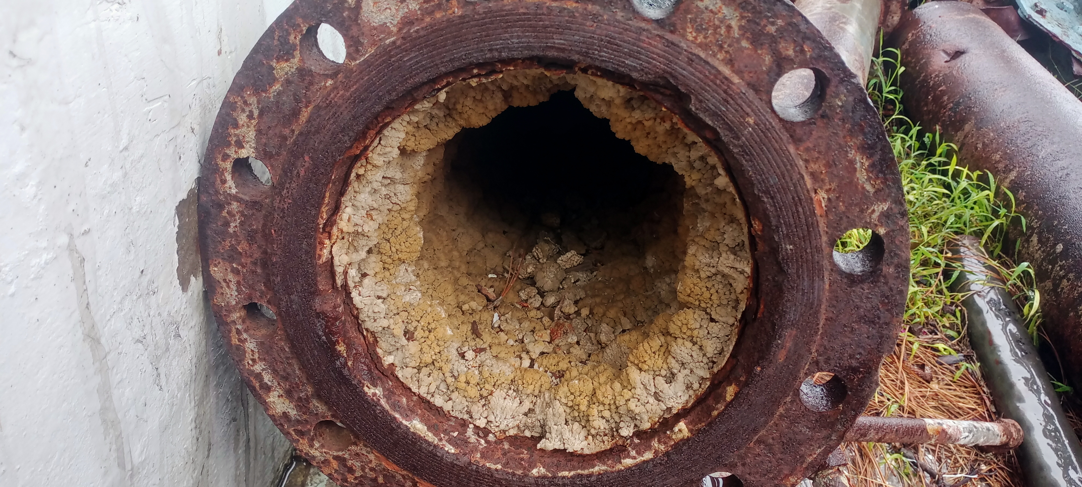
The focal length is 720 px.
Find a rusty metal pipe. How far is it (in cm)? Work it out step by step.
Position in the image: (934, 431)
Opposite edges: (850, 429), (1021, 433)
Size in the image = sqrt((1021 - 850)**2 + (433 - 429)**2) = 171 px
True size ~ 12.6 cm
Depth = focal length * true size / size in the image = 720 * 12.6 / 171 = 53.1 cm
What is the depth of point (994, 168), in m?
0.743
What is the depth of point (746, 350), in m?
0.388
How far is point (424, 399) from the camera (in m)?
0.428
